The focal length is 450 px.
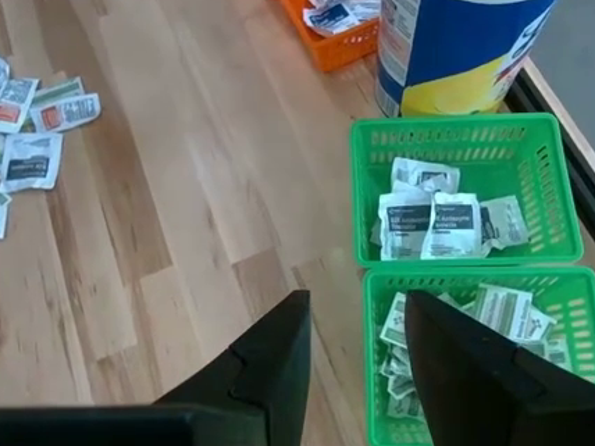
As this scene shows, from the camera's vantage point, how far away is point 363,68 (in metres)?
0.415

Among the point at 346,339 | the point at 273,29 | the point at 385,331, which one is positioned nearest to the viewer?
the point at 385,331

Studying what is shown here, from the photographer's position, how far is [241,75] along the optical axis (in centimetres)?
42.5

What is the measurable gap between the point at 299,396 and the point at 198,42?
1.395 feet

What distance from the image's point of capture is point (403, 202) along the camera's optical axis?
343 mm

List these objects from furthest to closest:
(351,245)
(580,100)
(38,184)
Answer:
(580,100), (38,184), (351,245)

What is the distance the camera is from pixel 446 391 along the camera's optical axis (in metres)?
0.078

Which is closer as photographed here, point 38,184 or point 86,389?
point 86,389

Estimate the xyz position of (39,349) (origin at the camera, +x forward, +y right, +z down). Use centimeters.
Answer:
(36.0, -20.2, 9.9)

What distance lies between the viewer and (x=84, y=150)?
415mm

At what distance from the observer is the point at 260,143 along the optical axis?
15.76 inches

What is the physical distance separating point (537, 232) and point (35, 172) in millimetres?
423

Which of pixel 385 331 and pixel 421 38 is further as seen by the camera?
pixel 385 331

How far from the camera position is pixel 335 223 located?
370mm

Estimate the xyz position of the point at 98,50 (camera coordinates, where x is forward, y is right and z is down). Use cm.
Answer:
(44.9, -19.5, -16.9)

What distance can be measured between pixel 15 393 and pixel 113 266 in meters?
0.118

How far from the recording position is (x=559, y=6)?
1424mm

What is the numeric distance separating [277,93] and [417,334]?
35.6 centimetres

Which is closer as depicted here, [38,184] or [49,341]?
[49,341]

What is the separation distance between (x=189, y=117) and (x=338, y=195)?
156 millimetres

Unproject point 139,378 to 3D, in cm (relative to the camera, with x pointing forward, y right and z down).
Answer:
(34.5, -11.9, 11.8)

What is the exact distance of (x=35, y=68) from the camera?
0.449 metres

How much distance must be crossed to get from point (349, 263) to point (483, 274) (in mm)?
106
